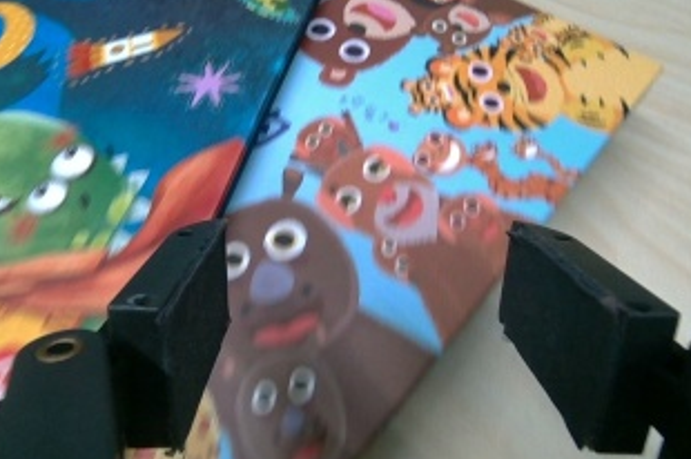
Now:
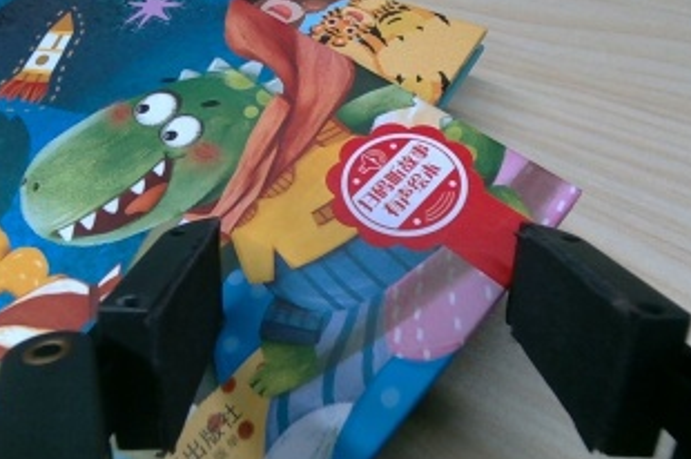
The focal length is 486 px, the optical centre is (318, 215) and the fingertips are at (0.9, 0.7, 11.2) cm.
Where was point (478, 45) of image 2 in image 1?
[654, 82]
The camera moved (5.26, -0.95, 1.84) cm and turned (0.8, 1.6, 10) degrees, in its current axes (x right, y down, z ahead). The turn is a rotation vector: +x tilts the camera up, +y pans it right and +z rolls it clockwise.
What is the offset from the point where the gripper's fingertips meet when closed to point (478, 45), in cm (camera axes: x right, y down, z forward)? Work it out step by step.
Match in image 1: (654, 82)
Lens distortion: small
Corrected for the turn = (654, 82) rotated by (-0.8, -1.6, -10) degrees = (606, 38)
Shift in x = 606 - 478 = 128 px
Pixels from centre = 606 - 318 = 288 px
Depth = (focal length * move right - pixels from centre * move ahead) / shift = (486 * 5.26 - 288 * 1.84) / 128 = (2556.36 - 529.92) / 128 = 2026.44 / 128 = 15.8 cm
Right of the camera = (x - centre x) * depth / focal length = (478 - 318) * 15.8 / 486 = 5.2 cm
Down from the camera = (y - centre y) * depth / focal length = (45 - 215) * 15.8 / 486 = -5.5 cm
Offset = (right, down, depth) - fingertips = (5.2, -5.5, 15.8) - (0.9, 0.7, 11.2) = (4.3, -6.2, 4.6) cm
Between the fingers? no
